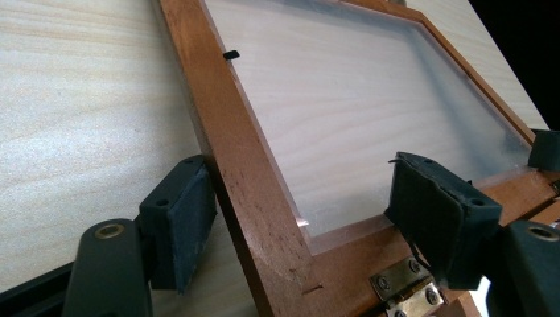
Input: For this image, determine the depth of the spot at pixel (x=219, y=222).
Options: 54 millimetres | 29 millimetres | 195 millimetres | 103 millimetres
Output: 103 millimetres
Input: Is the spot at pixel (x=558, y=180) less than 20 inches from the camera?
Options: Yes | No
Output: Yes
